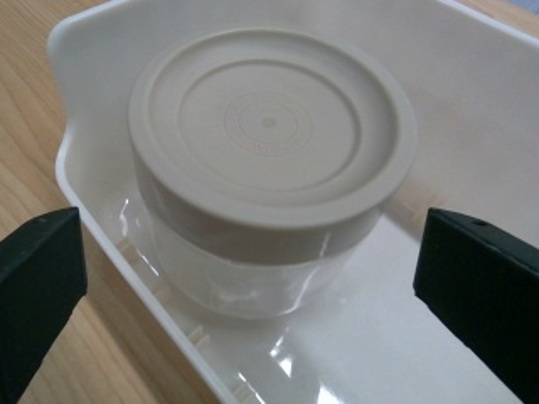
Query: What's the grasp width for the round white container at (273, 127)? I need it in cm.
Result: 7.1 cm
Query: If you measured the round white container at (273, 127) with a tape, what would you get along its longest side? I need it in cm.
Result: 11.1 cm
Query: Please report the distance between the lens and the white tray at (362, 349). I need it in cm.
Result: 14.9 cm
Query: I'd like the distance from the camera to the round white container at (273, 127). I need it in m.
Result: 0.102 m
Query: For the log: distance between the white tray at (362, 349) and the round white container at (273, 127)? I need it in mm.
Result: 103 mm
